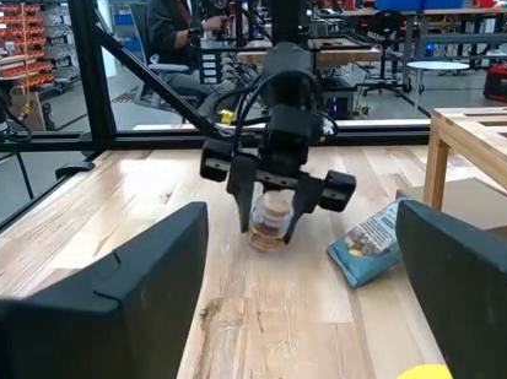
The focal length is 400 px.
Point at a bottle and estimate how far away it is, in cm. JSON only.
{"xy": [273, 209], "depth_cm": 39.9}
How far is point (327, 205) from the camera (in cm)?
45.8
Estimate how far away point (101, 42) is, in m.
0.753
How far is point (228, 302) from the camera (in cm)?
37.6
